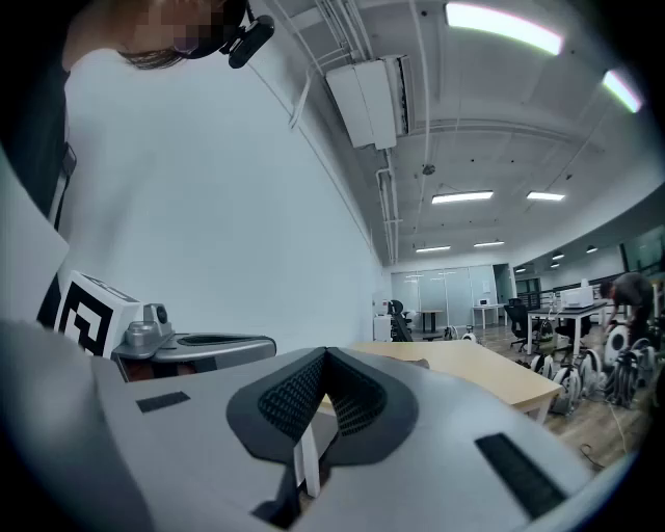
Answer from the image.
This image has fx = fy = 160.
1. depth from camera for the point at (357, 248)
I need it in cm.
198.6 centimeters
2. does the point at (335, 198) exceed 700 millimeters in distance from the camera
Yes
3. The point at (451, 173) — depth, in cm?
230.4 centimeters
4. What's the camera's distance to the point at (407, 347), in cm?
106.6 centimeters
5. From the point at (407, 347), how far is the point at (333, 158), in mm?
1880 millimeters
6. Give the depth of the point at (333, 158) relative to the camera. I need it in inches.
56.4 inches
